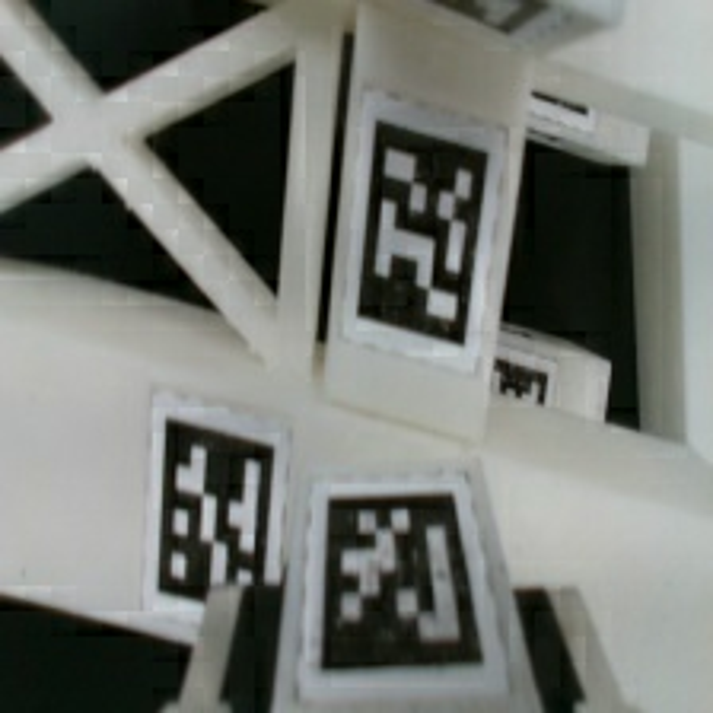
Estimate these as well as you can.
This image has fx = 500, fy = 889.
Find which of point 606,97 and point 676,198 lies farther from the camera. point 676,198
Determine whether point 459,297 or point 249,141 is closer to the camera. point 459,297
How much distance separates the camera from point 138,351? around 9.4 centimeters
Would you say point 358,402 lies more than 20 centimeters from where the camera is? no
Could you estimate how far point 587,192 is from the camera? around 18.8 centimeters
